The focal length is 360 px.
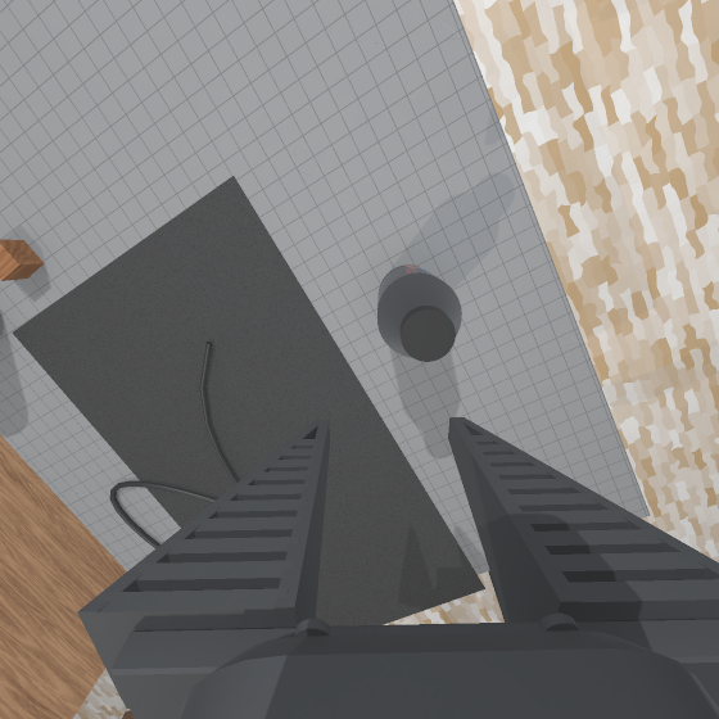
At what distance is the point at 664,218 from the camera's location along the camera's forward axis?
87.3 centimetres

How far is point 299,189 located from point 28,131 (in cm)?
25.1

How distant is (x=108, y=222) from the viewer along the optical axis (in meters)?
0.346

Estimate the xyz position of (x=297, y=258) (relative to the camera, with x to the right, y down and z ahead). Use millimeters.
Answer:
(-60, -98, 346)

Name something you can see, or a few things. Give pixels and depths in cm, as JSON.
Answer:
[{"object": "cube", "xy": [17, 259], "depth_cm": 33.8}, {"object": "bottle", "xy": [421, 322], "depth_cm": 19.6}]

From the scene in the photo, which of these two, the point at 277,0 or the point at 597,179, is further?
the point at 597,179

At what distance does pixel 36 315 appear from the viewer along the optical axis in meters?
0.379

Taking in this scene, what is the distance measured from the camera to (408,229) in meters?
0.332

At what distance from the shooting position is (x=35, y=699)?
1.895 feet

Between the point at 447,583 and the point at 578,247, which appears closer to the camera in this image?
the point at 447,583

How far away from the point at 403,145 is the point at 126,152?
0.824ft

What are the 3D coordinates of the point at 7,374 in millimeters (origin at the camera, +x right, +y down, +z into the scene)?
(-399, 17, 405)

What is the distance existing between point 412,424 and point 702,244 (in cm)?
99.7

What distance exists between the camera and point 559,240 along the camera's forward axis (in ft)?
2.958

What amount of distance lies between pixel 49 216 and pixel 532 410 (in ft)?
1.717

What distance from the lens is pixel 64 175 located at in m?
0.335

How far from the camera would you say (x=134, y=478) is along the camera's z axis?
440mm

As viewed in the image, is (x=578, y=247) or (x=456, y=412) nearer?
(x=456, y=412)
